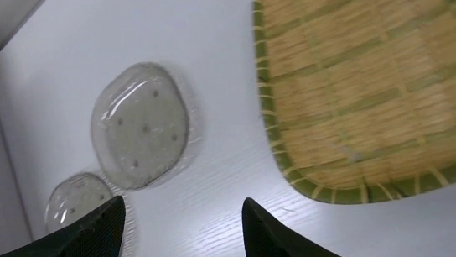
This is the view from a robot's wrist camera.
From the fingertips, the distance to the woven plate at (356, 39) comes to 0.229 m.
